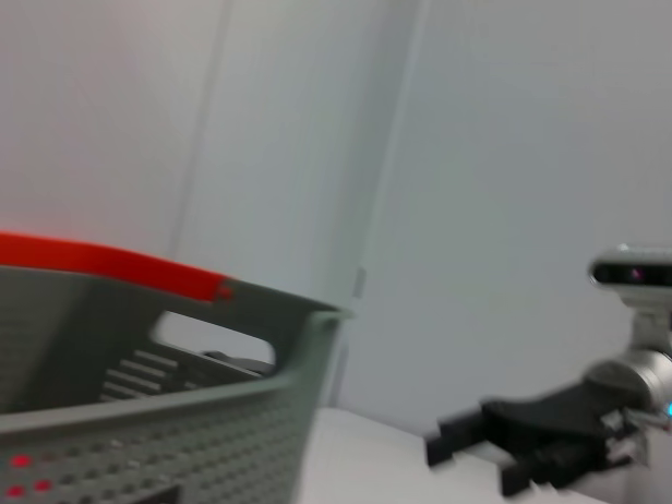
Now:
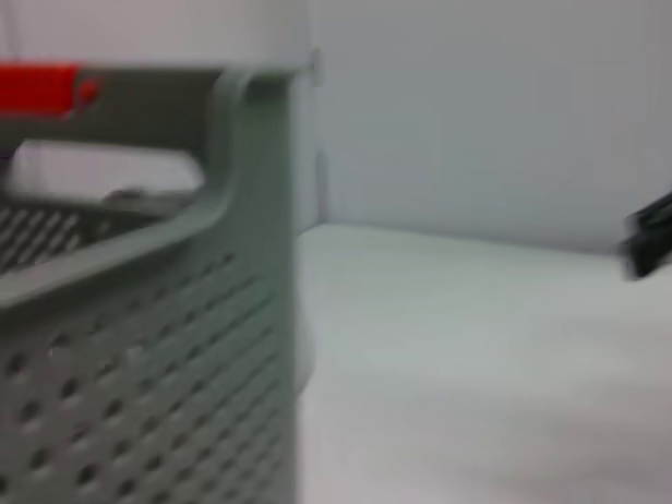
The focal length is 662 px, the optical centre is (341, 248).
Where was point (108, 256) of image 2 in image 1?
[248, 390]
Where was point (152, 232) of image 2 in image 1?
[263, 384]
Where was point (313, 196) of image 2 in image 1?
[331, 382]
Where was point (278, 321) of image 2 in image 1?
[298, 448]
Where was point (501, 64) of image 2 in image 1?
[495, 318]
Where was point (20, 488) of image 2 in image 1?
[190, 475]
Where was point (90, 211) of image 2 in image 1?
[199, 360]
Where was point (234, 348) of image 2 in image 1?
[274, 453]
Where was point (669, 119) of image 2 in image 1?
hidden
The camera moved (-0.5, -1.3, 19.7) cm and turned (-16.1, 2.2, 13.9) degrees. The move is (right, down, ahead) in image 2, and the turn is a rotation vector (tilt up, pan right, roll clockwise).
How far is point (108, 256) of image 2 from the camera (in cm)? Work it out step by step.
Match in image 1: (248, 390)
Lens distortion: small
Corrected for the turn = (248, 390) rotated by (16.1, -2.2, -13.9) degrees = (239, 225)
Shift in x = 239 - 108 = 131 px
Pixels from centre = 239 - 341 = -102 px
Depth = (focal length * move right - pixels from centre * move ahead) / shift = (662 * (-0.5) - (-102) * 19.7) / 131 = (-331 - (-2009.4)) / 131 = 1678.4 / 131 = 12.8 cm
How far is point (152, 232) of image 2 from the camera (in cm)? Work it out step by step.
Match in image 1: (263, 384)
Lens distortion: small
Corrected for the turn = (263, 384) rotated by (16.1, -2.2, -13.9) degrees = (251, 216)
Shift in x = 251 - 152 = 99 px
Pixels from centre = 251 - 341 = -90 px
Depth = (focal length * move right - pixels from centre * move ahead) / shift = (662 * (-0.5) - (-90) * 19.7) / 99 = (-331 - (-1773)) / 99 = 1442 / 99 = 14.6 cm
